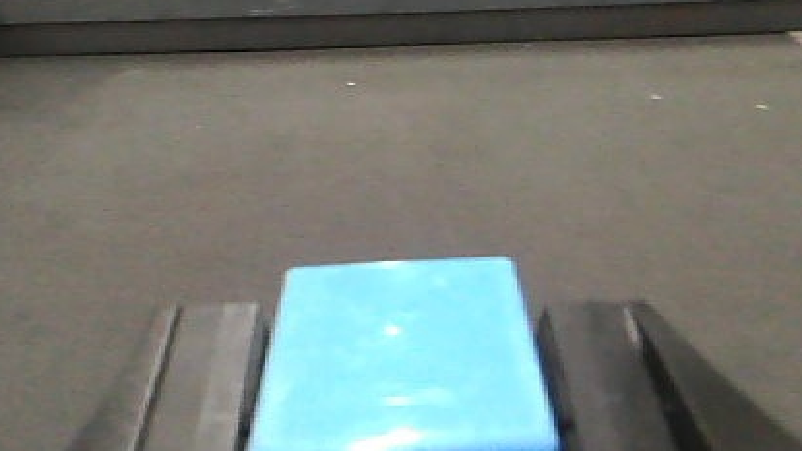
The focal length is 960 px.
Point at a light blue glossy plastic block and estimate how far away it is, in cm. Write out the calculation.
Location: (403, 446)
Endpoints: (252, 433), (555, 433)
Apparent span = 555 − 252 = 303 px
Real span ≈ 2.7 cm
Depth = focal length × real span / apparent span = 960 × 2.7 / 303 = 8.6 cm
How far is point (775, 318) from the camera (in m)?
0.62
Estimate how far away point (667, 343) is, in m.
0.10
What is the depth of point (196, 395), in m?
0.09
